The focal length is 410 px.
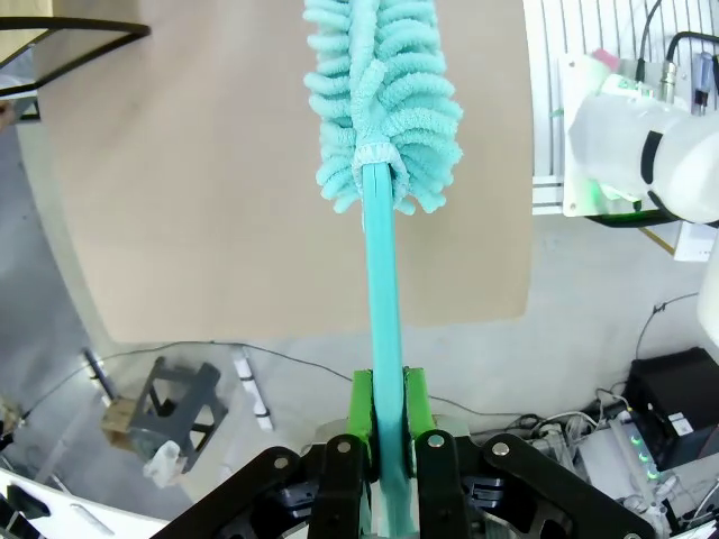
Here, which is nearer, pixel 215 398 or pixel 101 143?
pixel 101 143

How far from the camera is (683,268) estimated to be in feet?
4.43

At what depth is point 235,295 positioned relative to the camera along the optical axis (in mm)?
491

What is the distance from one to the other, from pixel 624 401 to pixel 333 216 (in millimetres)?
1868

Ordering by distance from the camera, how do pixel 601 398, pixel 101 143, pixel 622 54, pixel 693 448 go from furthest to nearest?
1. pixel 601 398
2. pixel 693 448
3. pixel 622 54
4. pixel 101 143

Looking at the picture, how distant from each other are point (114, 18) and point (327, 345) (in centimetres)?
141.1

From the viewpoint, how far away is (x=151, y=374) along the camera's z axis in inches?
65.57

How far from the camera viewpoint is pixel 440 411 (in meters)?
1.73

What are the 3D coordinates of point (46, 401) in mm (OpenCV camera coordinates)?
(-2128, 837, 2044)

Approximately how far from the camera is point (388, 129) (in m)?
0.12

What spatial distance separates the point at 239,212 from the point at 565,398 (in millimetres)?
1735

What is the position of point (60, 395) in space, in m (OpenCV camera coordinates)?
(-1.925, 0.755, 1.990)

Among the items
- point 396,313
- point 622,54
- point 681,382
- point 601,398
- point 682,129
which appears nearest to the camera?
point 396,313

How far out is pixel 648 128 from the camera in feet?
1.13

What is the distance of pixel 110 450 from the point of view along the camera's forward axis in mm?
2234

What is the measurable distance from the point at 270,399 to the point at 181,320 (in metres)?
1.38

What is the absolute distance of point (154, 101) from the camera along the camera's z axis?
0.39m

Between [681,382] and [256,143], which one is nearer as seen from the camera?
[256,143]

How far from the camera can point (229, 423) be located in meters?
1.89

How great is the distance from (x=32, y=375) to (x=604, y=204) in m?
2.96

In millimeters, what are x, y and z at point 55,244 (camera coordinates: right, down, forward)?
(-1417, -148, 1489)

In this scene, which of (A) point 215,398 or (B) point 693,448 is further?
(A) point 215,398

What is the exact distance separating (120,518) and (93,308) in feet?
3.64
